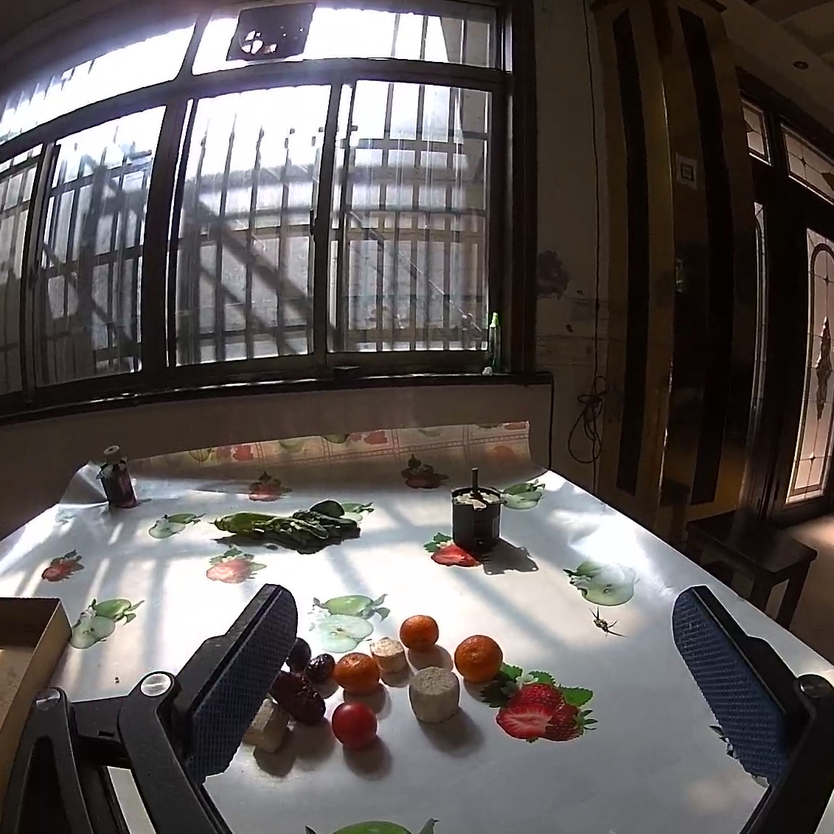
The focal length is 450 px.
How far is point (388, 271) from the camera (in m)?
1.411
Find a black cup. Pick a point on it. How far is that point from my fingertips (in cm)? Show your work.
Where the fingertips would meet: pixel (488, 580), depth ≈ 12.9 cm
Black cup: pixel (475, 517), depth ≈ 51.5 cm
Ahead = object depth - fingertip depth = 51.5 - 12.9 = 38.6 cm
Right of the fingertips ≈ -1.1 cm
Down from the fingertips ≈ 3.3 cm
Total distance = √(ahead² + right² + down²) = √(38.6² + (-1.1)² + 3.3²) = 38.8 cm
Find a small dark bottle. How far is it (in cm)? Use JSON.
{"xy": [118, 478], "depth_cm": 58.7}
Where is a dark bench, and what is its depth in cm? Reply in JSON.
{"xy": [749, 559], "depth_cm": 107.2}
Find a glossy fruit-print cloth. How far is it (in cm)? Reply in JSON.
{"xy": [565, 780], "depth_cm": 21.8}
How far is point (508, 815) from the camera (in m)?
0.195
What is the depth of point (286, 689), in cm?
24.7
